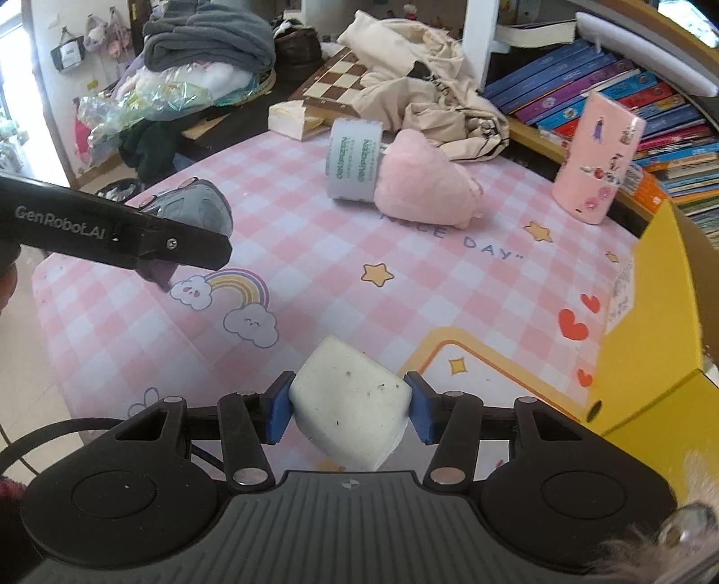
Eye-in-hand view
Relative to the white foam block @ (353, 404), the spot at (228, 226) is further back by 5.0 centimetres.
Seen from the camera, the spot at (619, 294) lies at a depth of 24.1 centimetres.
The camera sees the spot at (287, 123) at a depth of 42.6 centimetres.
